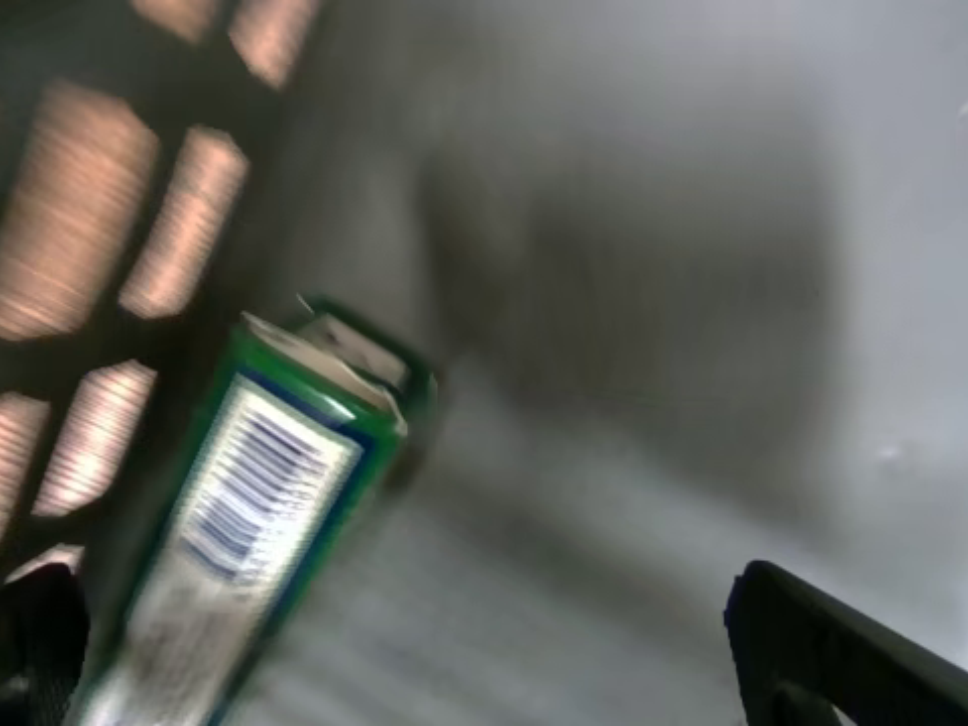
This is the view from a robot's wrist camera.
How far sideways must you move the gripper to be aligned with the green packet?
Left 1.2 centimeters.
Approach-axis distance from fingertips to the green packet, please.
0.6 centimeters.
